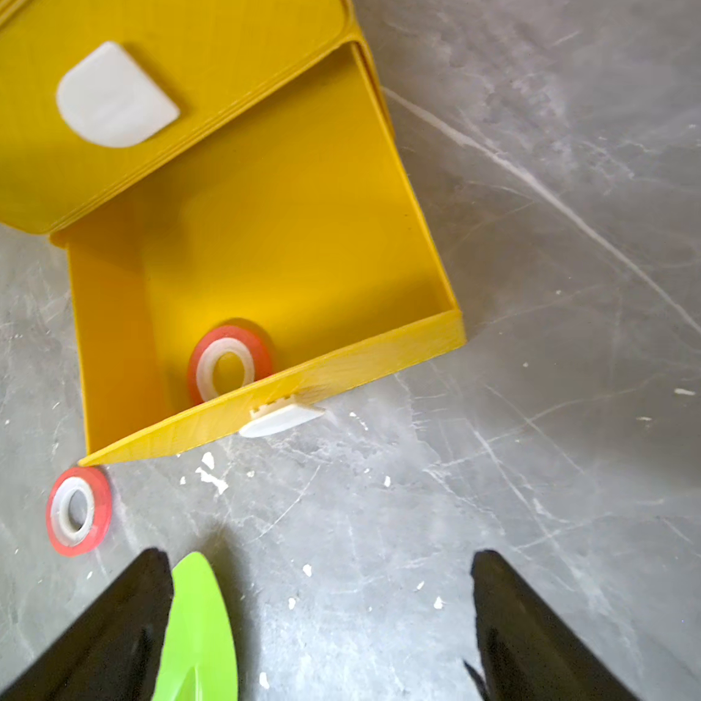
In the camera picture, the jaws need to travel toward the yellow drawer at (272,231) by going up.
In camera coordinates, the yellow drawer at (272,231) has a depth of 0.25 metres.
